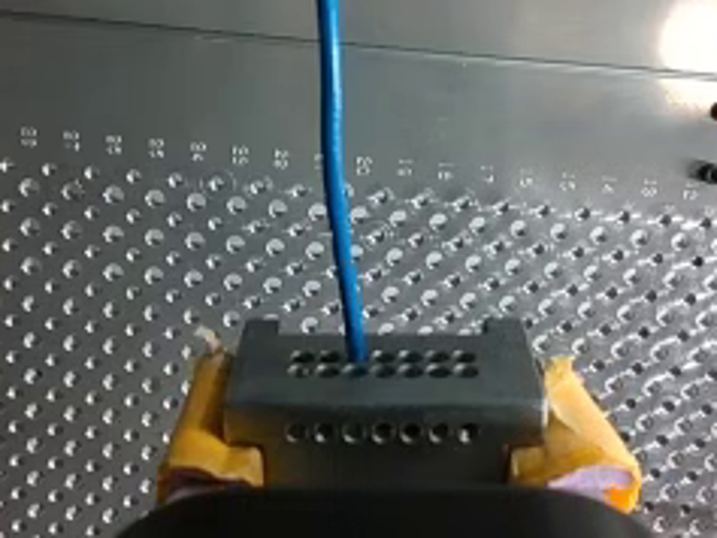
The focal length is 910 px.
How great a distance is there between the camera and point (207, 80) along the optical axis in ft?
1.40

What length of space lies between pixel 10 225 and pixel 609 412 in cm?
32.0

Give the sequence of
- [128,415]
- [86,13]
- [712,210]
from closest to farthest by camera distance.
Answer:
[86,13] < [712,210] < [128,415]

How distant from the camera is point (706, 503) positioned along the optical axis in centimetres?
49.8

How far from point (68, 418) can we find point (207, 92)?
190 millimetres

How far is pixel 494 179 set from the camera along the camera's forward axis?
0.44 meters

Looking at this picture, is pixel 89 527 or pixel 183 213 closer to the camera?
pixel 183 213

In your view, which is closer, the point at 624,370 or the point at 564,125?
the point at 564,125

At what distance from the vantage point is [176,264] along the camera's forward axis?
45.6cm

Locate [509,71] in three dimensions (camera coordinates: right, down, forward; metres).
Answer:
(0.071, -0.093, 0.425)

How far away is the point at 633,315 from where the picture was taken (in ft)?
1.52

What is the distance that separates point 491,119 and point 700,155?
10.2cm

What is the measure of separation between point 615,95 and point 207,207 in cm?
20.3

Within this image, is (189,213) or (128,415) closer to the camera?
(189,213)

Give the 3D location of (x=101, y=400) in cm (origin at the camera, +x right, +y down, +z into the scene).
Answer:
(-13.5, 6.9, 48.0)

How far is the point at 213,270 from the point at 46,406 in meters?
0.12

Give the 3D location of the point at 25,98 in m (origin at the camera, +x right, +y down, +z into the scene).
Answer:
(-0.157, -0.080, 0.431)

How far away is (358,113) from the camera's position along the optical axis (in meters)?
0.43

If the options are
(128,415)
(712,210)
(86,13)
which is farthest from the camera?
(128,415)

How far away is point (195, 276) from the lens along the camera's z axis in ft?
1.51

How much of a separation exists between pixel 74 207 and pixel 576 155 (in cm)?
24.5

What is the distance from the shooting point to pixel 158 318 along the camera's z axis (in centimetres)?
46.5

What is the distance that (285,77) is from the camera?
0.43 metres
